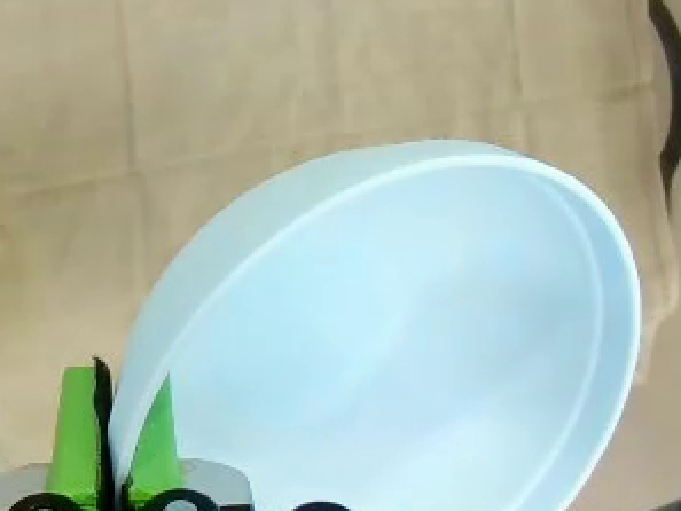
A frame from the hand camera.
Compute the depth of the point at (x=118, y=404) in camera coordinates.
5.0in.
Compute the depth of the beige mat at (x=285, y=30) in camera coordinates.
16.4in.
Compute the depth of the bowl at (x=400, y=349) in camera coordinates.
6.9in.
Compute the depth of the point at (x=379, y=409) in camera coordinates.
7.1in.
Compute the depth of the point at (x=663, y=241) in camera coordinates.
20.1in.
Compute the depth of the point at (x=301, y=406) in camera coordinates.
6.9in.
The point at (x=198, y=489) is how far from the camera?
4.7in.
depth of the point at (x=205, y=184)
16.7in.
